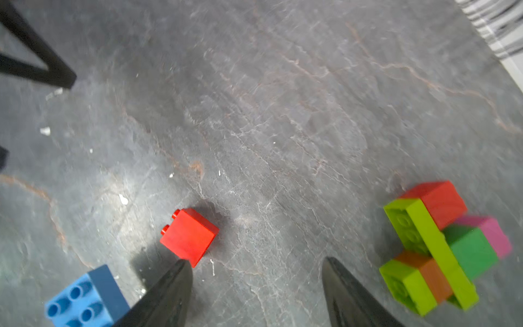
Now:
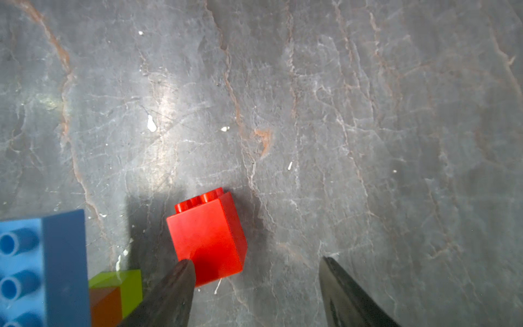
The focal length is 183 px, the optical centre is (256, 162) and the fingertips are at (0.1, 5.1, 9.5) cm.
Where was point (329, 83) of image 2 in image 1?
[217, 118]
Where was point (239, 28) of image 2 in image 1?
[153, 116]
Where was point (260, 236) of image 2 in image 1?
[223, 222]
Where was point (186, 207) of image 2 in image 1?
[167, 227]
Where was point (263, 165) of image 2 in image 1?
[204, 182]
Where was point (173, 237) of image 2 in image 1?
[169, 248]
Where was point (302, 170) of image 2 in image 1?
[227, 171]
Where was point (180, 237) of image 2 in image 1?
[174, 245]
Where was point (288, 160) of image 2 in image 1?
[217, 170]
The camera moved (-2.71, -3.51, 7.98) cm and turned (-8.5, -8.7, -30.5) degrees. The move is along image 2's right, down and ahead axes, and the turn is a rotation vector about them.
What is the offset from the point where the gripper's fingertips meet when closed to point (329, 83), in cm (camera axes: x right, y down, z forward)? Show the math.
Same point in image 1: (217, 118)
Lens distortion: small
With the camera's turn undone = (217, 118) rotated by (8.5, 8.7, 30.5) degrees = (279, 83)
Disparity in x = 279 - 329 = -50 px
Pixels from centre = 279 - 256 = 23 px
Depth = (focal length × move right - pixels from centre × move ahead) / disparity = (183 × (-2.71) - 23 × 7.98) / (-50) = (-495.93 - 183.54) / (-50) = -679.47 / (-50) = 13.6 cm
Right of the camera ≈ 5.5 cm
Down from the camera ≈ -5.5 cm
From the fingertips = (right, down, depth) - fingertips = (5.5, -5.5, 13.6) - (0.1, 5.1, 9.5) = (5.4, -10.6, 4.1) cm
Is that point where the fingertips would close? no
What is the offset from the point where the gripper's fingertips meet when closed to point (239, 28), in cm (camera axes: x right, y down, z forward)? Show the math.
Same point in image 1: (153, 116)
Lens distortion: small, but non-square pixels can throw off triangulation
Depth ≈ 13.4 cm
Right of the camera ≈ -1.2 cm
Down from the camera ≈ -9.2 cm
From the fingertips = (right, down, depth) - fingertips = (-1.2, -9.2, 13.4) - (0.1, 5.1, 9.5) = (-1.3, -14.3, 3.9) cm
Is that point where the fingertips would close? no
